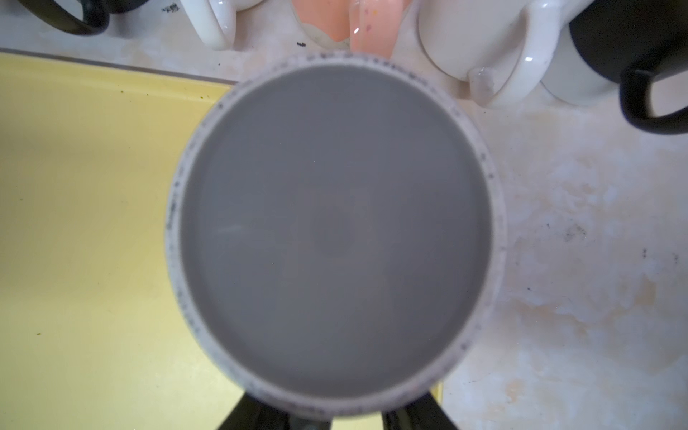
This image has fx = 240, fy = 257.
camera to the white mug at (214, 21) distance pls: 5.5 inches.
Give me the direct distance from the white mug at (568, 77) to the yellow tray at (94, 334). 13.9 inches.
